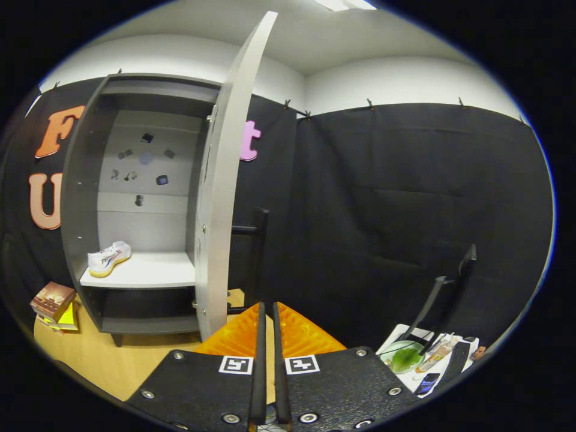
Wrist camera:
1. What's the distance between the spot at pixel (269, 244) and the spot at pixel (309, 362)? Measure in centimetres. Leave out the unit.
101.6
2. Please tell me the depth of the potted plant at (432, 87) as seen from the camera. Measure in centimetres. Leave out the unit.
Not found.
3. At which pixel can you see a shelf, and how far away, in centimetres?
(150, 273), 39.7 cm
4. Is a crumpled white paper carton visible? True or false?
False.
